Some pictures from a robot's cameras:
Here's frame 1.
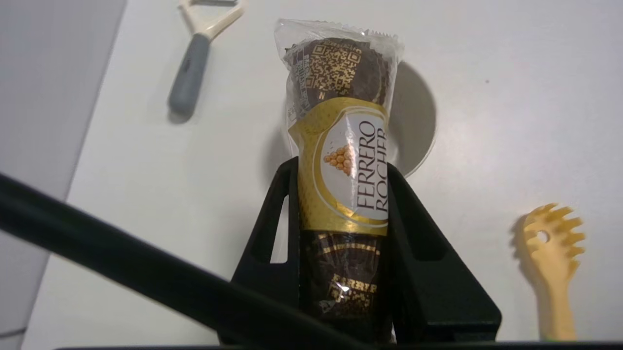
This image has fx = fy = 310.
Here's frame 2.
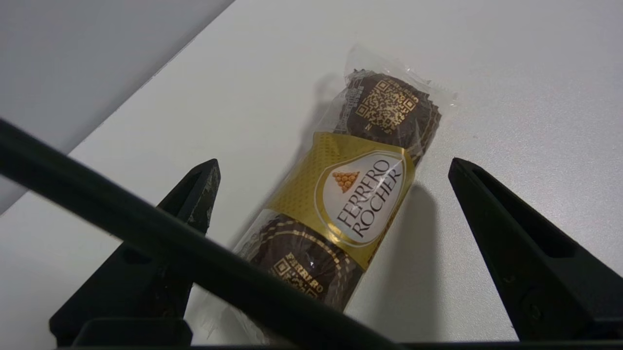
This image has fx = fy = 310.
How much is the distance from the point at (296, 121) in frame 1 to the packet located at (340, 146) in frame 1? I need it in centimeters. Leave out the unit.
2.0
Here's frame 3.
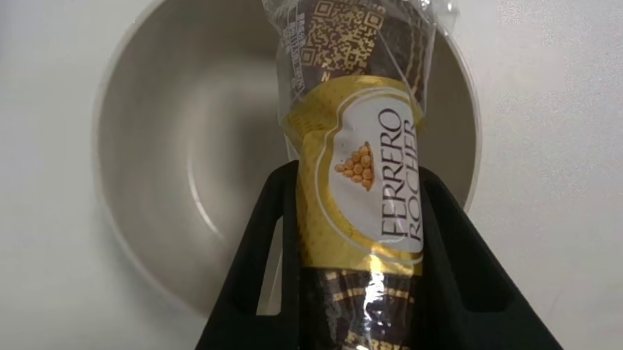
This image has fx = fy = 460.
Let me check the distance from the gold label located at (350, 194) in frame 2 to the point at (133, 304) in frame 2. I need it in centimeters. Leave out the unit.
6.9
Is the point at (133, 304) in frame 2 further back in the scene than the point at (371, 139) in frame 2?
No
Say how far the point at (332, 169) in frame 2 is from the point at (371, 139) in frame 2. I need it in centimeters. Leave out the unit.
2.0
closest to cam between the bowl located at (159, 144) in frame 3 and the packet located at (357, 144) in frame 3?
packet
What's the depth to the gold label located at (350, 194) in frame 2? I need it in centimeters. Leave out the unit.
10.6
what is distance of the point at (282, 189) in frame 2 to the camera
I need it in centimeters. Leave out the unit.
12.2
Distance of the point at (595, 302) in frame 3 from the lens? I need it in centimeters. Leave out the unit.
18.1
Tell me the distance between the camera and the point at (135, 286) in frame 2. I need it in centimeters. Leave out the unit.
6.4
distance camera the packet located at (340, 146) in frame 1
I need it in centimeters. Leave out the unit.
9.1
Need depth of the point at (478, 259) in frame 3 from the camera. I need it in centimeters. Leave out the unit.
8.6
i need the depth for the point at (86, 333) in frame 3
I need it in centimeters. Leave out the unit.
19.7
